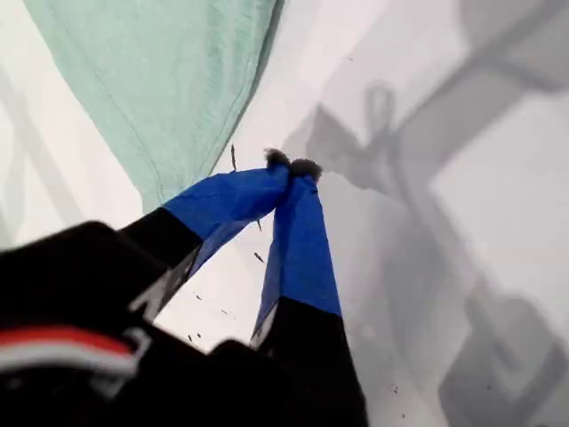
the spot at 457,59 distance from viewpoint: 151 millimeters
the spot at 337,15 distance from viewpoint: 175 millimeters
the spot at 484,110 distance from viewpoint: 149 millimeters
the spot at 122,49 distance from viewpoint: 256 millimeters
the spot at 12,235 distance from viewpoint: 474 millimeters
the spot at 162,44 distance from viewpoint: 233 millimeters
